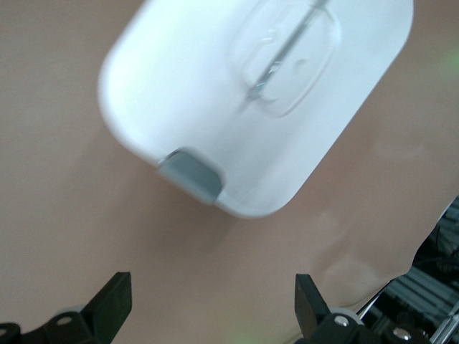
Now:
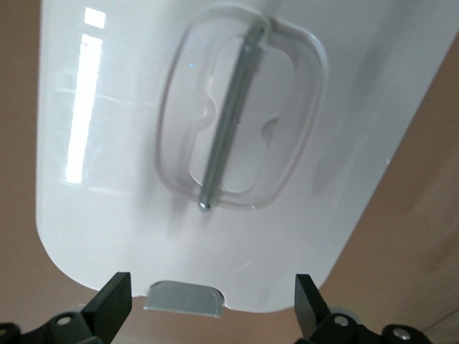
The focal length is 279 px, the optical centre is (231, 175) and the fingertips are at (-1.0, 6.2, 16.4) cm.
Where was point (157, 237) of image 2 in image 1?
[203, 107]
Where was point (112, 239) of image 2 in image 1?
[170, 93]
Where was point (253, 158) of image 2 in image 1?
[284, 79]
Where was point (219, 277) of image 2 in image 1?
[229, 163]
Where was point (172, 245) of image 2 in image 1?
[211, 119]
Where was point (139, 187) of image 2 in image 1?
[208, 63]
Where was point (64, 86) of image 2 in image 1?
out of view
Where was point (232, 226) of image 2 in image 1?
[254, 122]
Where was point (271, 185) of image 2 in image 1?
[286, 104]
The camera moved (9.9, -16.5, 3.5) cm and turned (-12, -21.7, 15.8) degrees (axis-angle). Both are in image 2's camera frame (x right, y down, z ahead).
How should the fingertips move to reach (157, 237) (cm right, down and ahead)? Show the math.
In image 1: (203, 107)
Lens distortion: small
Corrected for the turn = (203, 107) rotated by (12, 21.7, -15.8) degrees = (283, 35)
Disparity in y = 35 − 237 = -202 px
Pixels from centre = 35 − 175 = -140 px
Depth = (focal length × move down − pixels from centre × move ahead) ÷ disparity = (279 × (-16.5) − (-140) × 3.5) ÷ (-202) = (-4603.5 − (-490)) ÷ (-202) = -4113.5 ÷ (-202) = 20.4 cm
Right of the camera = (x − centre x) × depth ÷ focal length = (157 − 231) × 20.4 ÷ 279 = -5.4 cm
Down from the camera = (y − centre y) × depth ÷ focal length = (237 − 175) × 20.4 ÷ 279 = 4.5 cm
Offset = (right, down, depth) − fingertips = (-5.4, 4.5, 20.4) − (-1.0, 6.2, 16.4) = (-4.4, -1.7, 4.0) cm
Between the fingers? no
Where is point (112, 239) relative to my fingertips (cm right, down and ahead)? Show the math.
In image 1: (170, 93)
Lens distortion: small
Corrected for the turn = (170, 93) rotated by (12, 21.7, -15.8) degrees = (246, 34)
Disparity in y = 34 − 239 = -205 px
Pixels from centre = 34 − 175 = -141 px
Depth = (focal length × move down − pixels from centre × move ahead) ÷ disparity = (279 × (-16.5) − (-141) × 3.5) ÷ (-205) = (-4603.5 − (-493.5)) ÷ (-205) = -4110 ÷ (-205) = 20.0 cm
Right of the camera = (x − centre x) × depth ÷ focal length = (112 − 231) × 20.0 ÷ 279 = -8.5 cm
Down from the camera = (y − centre y) × depth ÷ focal length = (239 − 175) × 20.0 ÷ 279 = 4.6 cm
Offset = (right, down, depth) − fingertips = (-8.5, 4.6, 20.0) − (-1.0, 6.2, 16.4) = (-7.5, -1.6, 3.6) cm
Between the fingers? no
